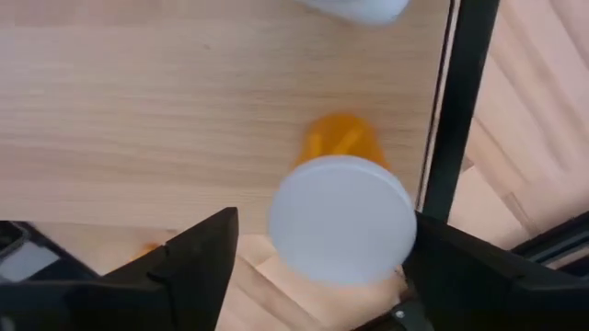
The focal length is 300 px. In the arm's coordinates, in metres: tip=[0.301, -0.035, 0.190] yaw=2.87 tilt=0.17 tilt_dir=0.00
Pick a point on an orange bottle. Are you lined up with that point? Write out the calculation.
Orange bottle: pixel (342, 216)
Where the gripper would land: (321, 217)
Gap right in the picture ≈ 0.008 m
Gap up in the picture ≈ 0.014 m
Picture right, in the arm's axes = (cos(yaw), sin(yaw)) = (cos(2.87), sin(2.87)) = (-0.963, 0.268)
Picture up, in the arm's axes = (-sin(yaw), cos(yaw)) = (-0.268, -0.963)
Move = gap right × picture right + gap up × picture up = 0.008 × (-0.963, 0.268) + 0.014 × (-0.268, -0.963) = (-0.011, -0.011) m
Target = tip + move = (0.301, -0.035) + (-0.011, -0.011) = (0.290, -0.046) m
Distance to move = √((-0.011)² + (-0.011)²) = 0.016 m
Lined up (within 0.02 m)? 0.016 < 0.02, so yes
